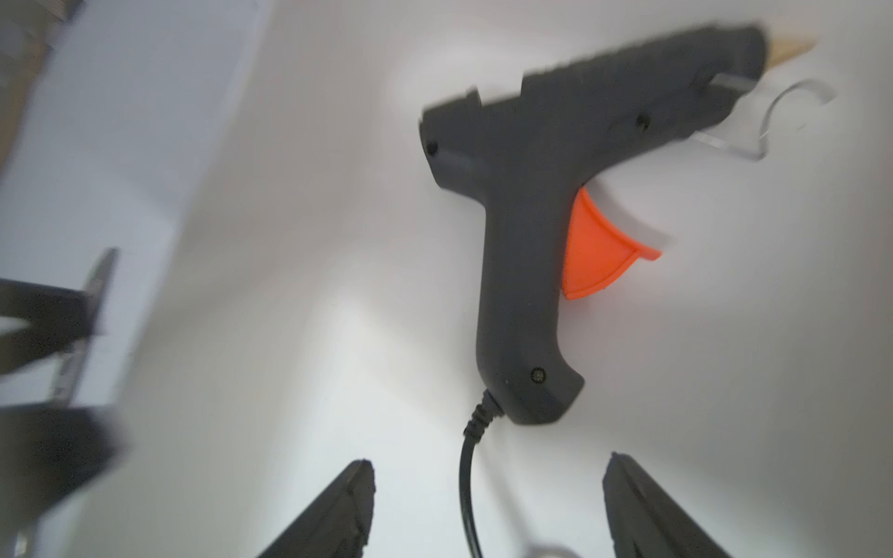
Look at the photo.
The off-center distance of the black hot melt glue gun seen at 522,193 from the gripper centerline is 21 mm to the right.
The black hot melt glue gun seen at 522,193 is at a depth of 121 mm.
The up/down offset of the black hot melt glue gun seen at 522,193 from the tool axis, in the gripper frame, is 63 mm up.
